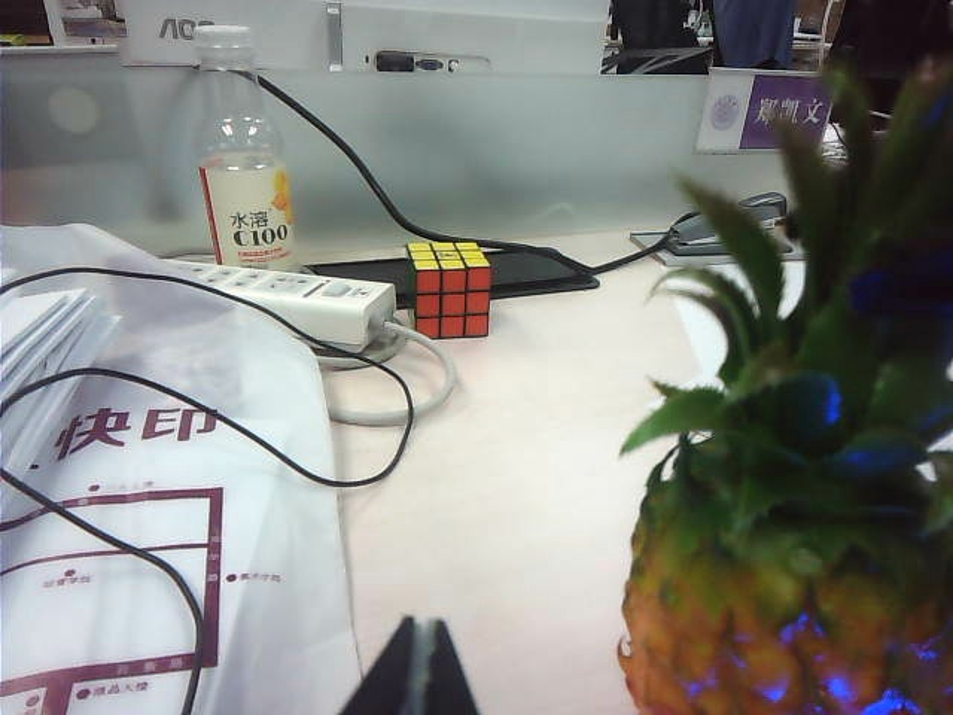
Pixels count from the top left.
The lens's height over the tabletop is 24.1 centimetres.
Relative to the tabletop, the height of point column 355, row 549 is 0.0 centimetres.
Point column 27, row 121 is 12.2 centimetres above the tabletop.
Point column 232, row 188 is 9.2 centimetres above the tabletop.
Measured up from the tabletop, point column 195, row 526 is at 2.9 centimetres.
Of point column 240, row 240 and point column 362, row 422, point column 362, row 422 is lower.
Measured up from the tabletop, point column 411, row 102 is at 13.4 centimetres.
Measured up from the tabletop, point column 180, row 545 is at 2.9 centimetres.
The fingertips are 16.1 centimetres off the tabletop.
